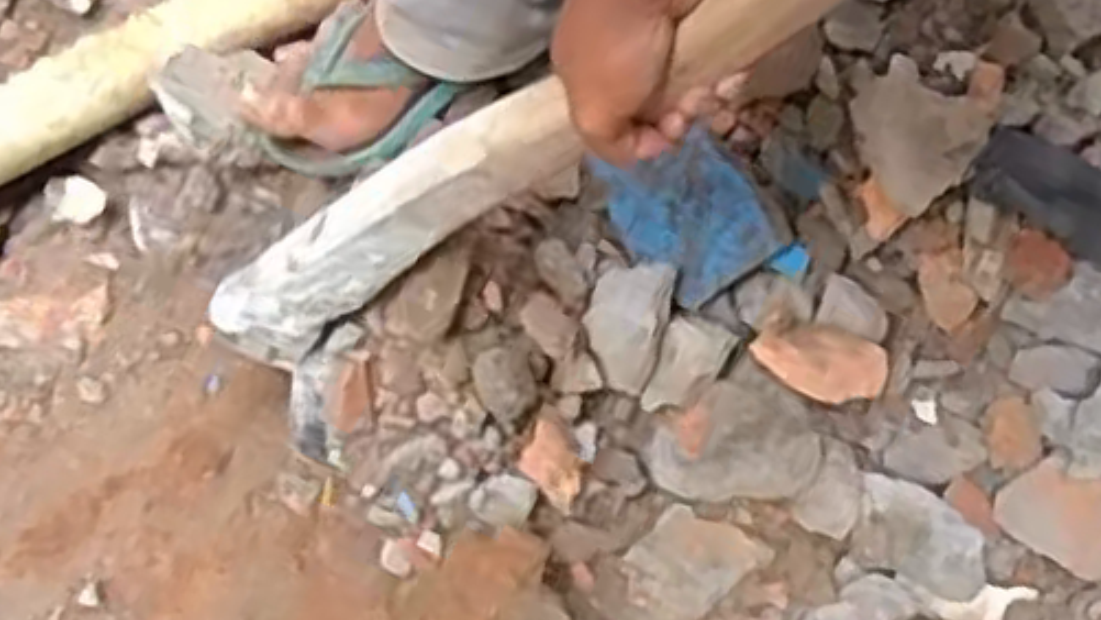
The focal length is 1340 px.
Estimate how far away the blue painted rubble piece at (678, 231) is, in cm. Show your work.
Endpoints: (592, 162), (700, 308)
Actual size ≈ 11.6 cm
Apparent size = √((700 − 592)² + (308 − 162)²) = 182 px
Distance from the camera = focal length × actual size ÷ apparent size = 1340 × 11.6 ÷ 182 = 85.4 cm
